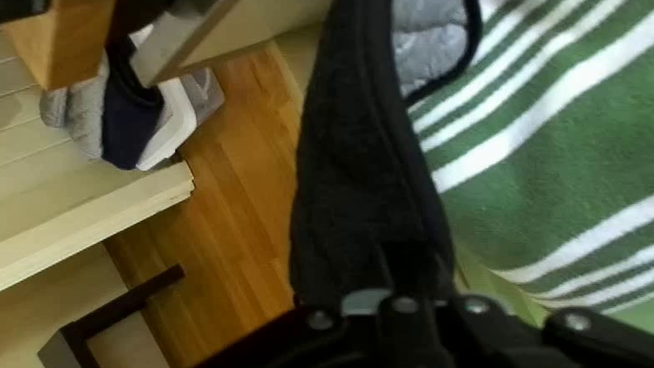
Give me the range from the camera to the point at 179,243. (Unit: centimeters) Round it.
215 centimeters
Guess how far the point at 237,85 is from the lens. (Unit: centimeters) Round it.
154 centimeters
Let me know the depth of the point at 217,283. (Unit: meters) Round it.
2.07 meters
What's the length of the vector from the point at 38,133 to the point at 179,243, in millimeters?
655 millimeters
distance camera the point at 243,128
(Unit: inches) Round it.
63 inches
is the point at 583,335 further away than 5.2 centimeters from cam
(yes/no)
yes
